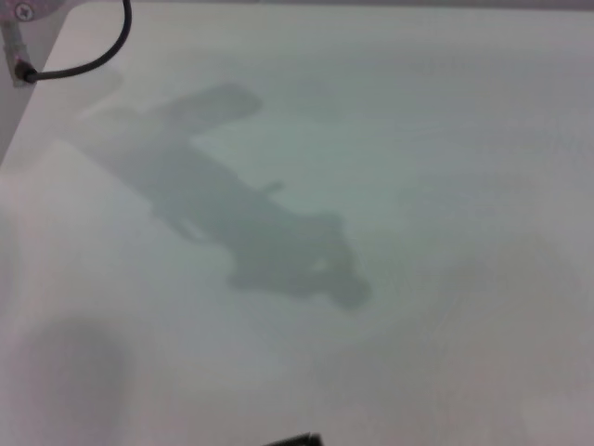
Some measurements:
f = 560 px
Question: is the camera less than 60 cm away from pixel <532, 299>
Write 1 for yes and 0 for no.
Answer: 1

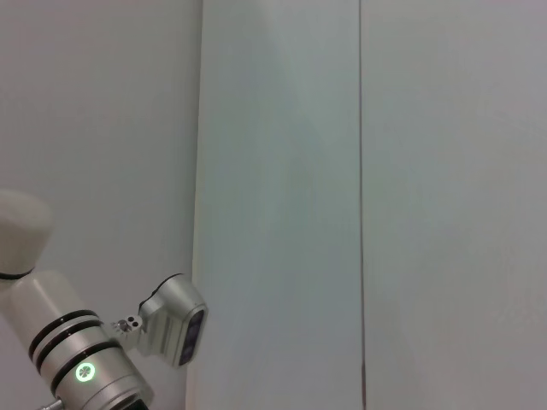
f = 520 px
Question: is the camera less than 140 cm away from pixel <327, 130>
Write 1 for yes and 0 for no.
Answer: 1

